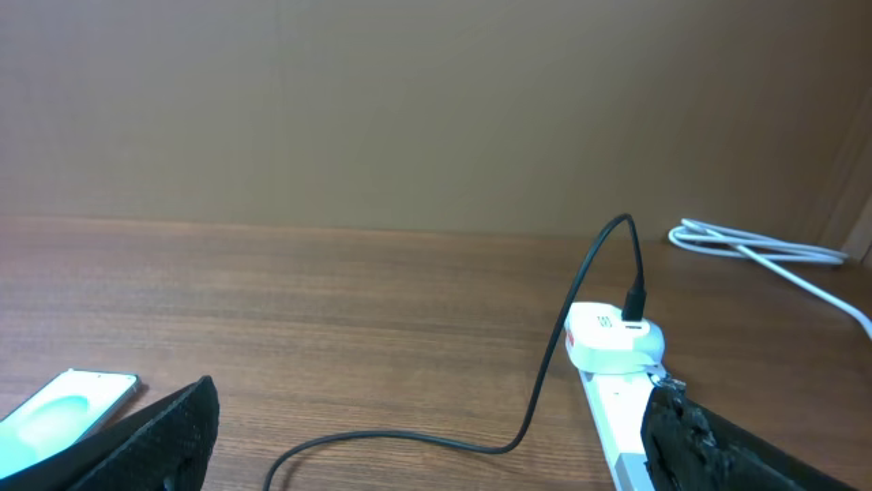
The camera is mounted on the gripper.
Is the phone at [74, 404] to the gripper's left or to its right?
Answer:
left
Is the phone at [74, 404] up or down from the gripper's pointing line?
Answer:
down
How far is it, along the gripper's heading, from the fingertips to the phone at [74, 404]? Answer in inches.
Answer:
around 6.7 in
